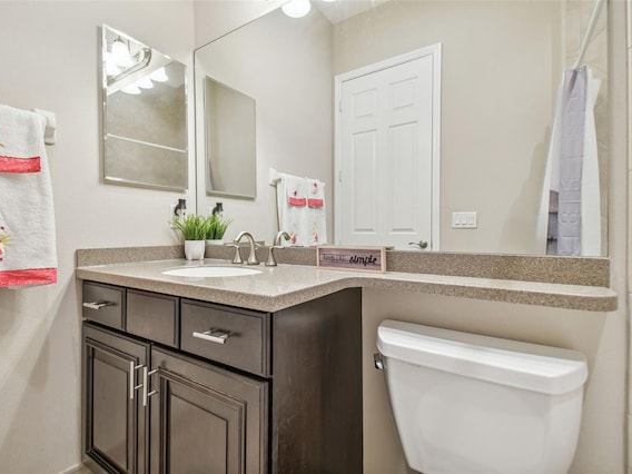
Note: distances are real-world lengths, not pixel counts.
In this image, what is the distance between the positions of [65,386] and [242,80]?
1595mm

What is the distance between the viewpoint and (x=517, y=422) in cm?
73

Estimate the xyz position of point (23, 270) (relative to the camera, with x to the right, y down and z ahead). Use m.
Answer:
(-0.99, 0.12, 1.15)

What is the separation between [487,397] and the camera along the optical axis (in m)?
0.76

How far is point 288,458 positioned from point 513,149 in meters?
1.09

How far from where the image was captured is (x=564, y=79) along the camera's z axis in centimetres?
89

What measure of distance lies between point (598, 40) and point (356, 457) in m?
1.48

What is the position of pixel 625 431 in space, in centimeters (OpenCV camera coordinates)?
(78, 49, 78)

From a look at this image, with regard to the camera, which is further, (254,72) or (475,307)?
(254,72)

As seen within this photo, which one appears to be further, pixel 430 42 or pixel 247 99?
pixel 247 99

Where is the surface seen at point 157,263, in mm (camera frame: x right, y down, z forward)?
(-752, 125, 1587)

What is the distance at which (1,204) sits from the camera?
1.13m

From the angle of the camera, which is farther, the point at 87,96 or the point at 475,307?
the point at 87,96

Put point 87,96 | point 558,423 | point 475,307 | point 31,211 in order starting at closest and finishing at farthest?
point 558,423
point 475,307
point 31,211
point 87,96

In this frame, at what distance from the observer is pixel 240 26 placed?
171cm

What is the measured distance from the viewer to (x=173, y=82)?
5.74 ft

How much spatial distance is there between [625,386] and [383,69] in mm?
1216

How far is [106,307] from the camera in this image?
1.28 meters

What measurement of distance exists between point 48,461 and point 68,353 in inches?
16.1

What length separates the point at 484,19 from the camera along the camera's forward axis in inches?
40.9

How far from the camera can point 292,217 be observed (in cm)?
144

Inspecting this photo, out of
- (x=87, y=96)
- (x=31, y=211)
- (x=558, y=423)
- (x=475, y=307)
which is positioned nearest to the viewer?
(x=558, y=423)

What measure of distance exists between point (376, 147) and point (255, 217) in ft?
2.34
